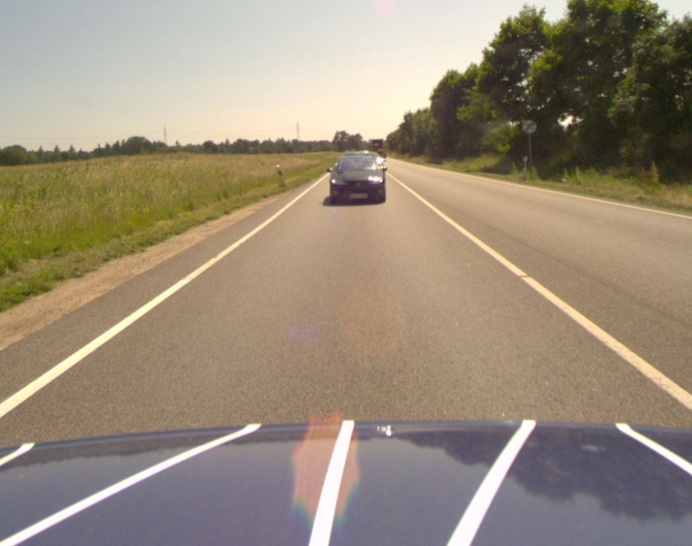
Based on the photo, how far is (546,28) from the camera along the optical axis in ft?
105

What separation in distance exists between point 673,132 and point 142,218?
19367mm

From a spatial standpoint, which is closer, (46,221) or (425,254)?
(425,254)

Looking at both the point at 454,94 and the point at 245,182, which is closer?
the point at 245,182

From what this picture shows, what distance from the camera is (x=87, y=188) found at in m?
16.9

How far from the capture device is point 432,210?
1397 centimetres

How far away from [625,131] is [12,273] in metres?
25.3

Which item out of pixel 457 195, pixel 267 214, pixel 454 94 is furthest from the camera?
pixel 454 94

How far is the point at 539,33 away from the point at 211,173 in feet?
74.9

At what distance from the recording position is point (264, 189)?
76.9 feet

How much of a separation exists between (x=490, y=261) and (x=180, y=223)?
29.8 feet

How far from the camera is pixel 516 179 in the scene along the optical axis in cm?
2380

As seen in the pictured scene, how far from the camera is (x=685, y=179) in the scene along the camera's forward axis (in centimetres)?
1830

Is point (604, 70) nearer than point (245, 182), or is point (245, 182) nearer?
point (245, 182)

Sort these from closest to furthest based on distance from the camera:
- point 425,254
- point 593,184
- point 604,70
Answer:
point 425,254, point 593,184, point 604,70

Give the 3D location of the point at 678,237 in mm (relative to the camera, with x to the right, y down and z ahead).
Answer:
(5689, -625, 9185)

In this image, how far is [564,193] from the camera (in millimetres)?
17562

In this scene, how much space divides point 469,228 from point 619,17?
23.2 meters

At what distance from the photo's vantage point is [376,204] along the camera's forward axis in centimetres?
1611

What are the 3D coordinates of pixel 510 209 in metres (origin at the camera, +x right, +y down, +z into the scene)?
(4.30, -1.68, 13.82)

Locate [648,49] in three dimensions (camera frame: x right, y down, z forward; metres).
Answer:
(12.47, -9.03, 20.39)

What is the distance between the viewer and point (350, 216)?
13369 millimetres

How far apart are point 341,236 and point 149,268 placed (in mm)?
3649
